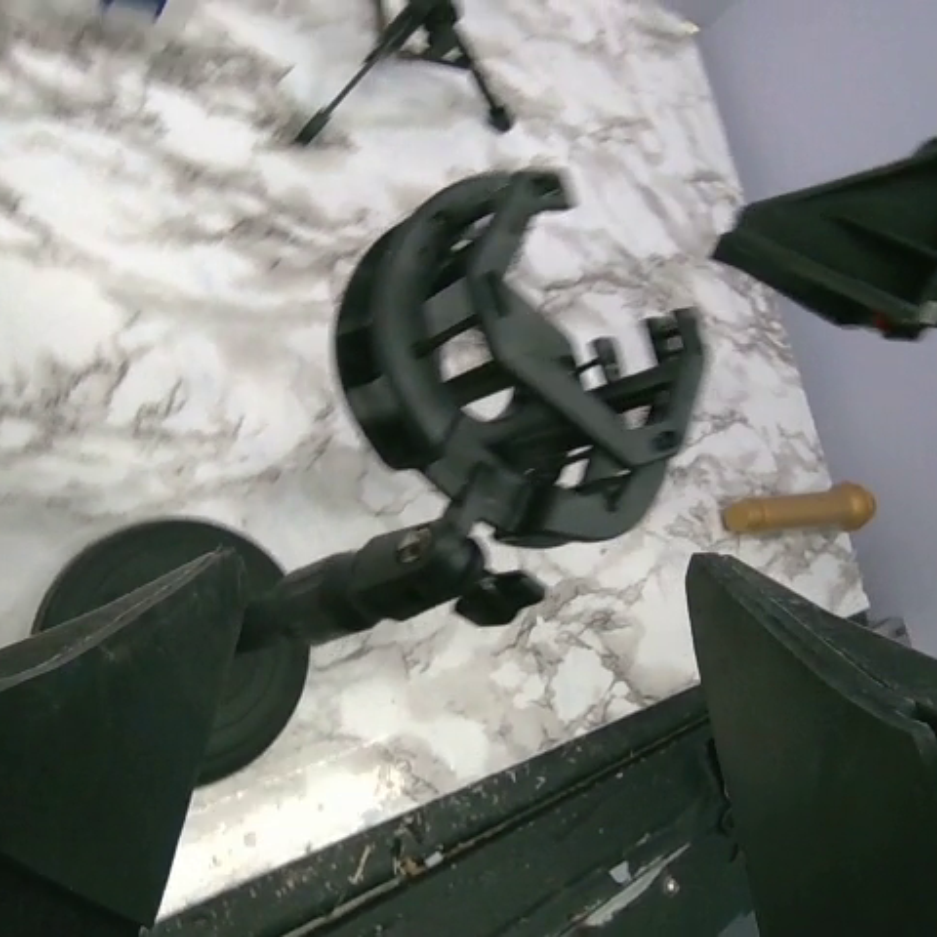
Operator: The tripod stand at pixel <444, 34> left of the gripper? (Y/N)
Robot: Y.
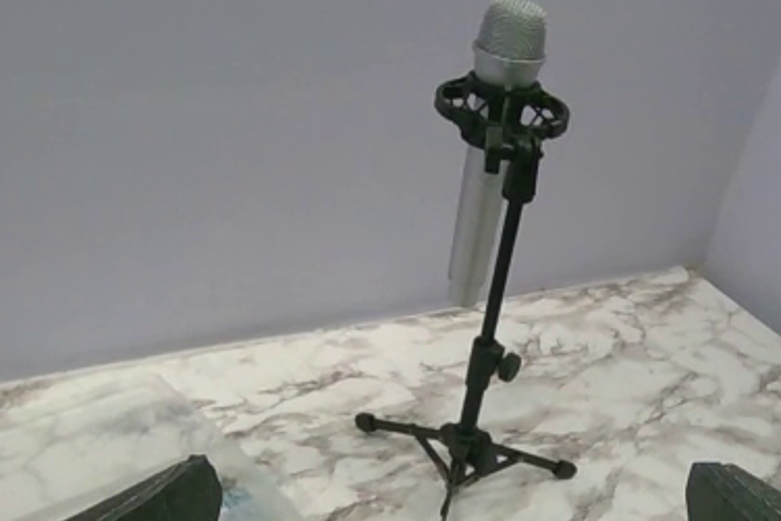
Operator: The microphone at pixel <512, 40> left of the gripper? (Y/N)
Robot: N.
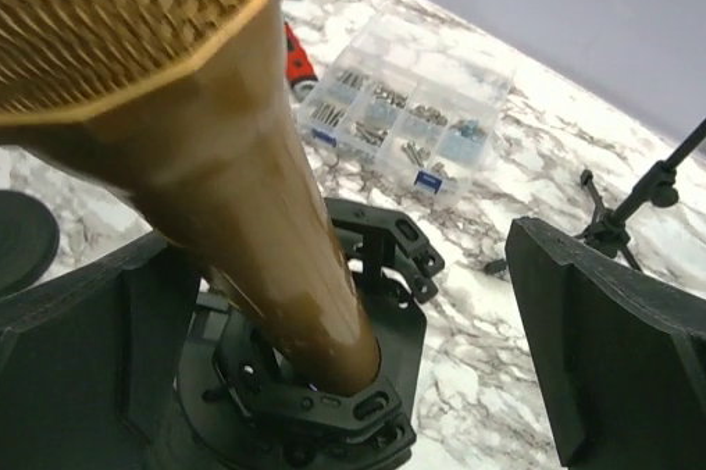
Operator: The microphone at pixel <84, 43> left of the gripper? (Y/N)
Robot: Y.
